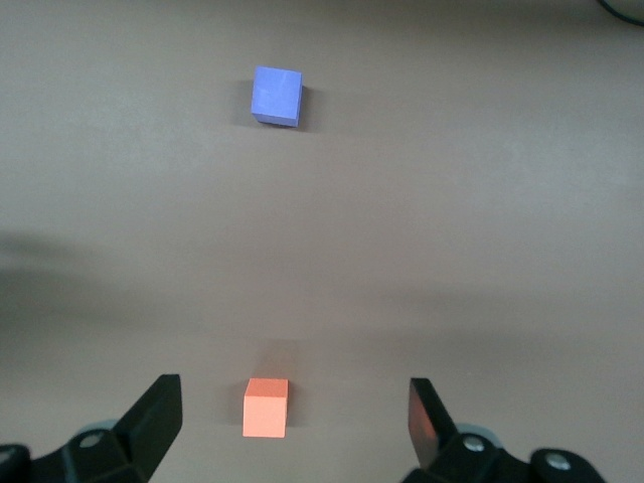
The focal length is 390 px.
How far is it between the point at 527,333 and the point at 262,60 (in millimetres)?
586

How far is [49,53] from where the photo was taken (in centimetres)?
53.9

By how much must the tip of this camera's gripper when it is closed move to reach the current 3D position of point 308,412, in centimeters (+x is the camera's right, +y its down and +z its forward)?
(-1.5, 21.1, 45.9)

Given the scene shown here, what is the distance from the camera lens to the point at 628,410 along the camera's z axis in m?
0.648

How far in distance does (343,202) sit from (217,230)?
0.192 metres

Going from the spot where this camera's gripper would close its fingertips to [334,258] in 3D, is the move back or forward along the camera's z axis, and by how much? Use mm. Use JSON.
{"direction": "forward", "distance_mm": 430}

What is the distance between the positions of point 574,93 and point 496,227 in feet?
0.758

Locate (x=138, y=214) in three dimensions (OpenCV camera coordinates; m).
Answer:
(-0.275, -0.042, 0.572)

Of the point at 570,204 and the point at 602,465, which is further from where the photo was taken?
the point at 602,465

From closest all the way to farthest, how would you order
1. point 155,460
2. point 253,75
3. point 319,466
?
point 155,460 → point 253,75 → point 319,466

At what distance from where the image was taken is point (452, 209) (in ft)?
1.947

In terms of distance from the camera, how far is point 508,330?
0.621 metres

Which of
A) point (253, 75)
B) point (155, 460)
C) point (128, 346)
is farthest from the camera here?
point (128, 346)

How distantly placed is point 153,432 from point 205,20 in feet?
1.879

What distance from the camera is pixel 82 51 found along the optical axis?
541mm

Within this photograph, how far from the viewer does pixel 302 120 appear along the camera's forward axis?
56.7cm

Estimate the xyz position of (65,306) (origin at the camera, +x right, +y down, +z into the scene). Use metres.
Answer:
(-0.391, 0.096, 0.583)

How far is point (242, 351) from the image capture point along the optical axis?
60.6 centimetres

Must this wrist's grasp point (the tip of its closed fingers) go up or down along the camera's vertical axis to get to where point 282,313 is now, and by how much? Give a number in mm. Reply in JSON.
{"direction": "down", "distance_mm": 49}

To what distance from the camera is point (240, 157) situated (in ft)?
1.867

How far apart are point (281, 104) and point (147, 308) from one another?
0.362m

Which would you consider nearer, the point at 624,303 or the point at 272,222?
the point at 272,222

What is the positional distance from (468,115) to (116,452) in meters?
0.598

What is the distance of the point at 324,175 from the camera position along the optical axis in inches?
22.76

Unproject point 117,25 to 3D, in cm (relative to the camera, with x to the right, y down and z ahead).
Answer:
(-29.0, -30.4, 53.9)

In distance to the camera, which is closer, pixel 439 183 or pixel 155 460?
pixel 155 460

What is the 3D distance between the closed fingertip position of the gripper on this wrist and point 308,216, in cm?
43.2
